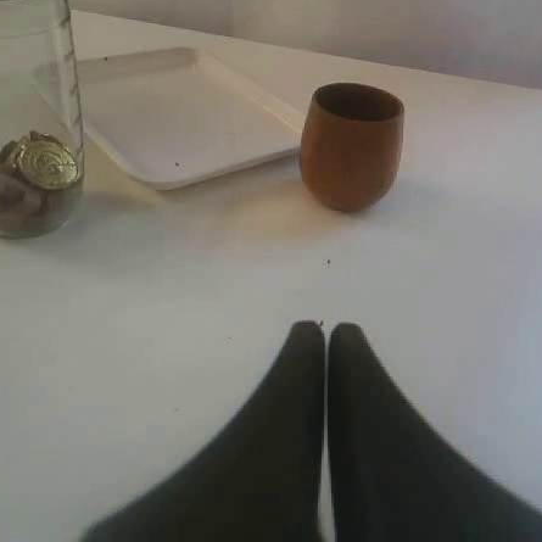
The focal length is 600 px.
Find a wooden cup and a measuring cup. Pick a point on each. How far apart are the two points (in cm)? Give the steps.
Wooden cup: pixel (352, 145), depth ≈ 40.1 cm
Measuring cup: pixel (4, 91), depth ≈ 32.1 cm
Difference in the image plane ≈ 19.0 cm
Depth difference = 40.1 − 32.1 = 8.0 cm
Total distance = √(difference in the image plane² + depth difference²) = √(19.0² + 8.0²) = 20.6 cm
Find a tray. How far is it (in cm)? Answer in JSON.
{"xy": [169, 109], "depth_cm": 54.8}
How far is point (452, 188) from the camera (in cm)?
49.3
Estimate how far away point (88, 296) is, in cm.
34.4
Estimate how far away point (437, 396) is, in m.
0.315
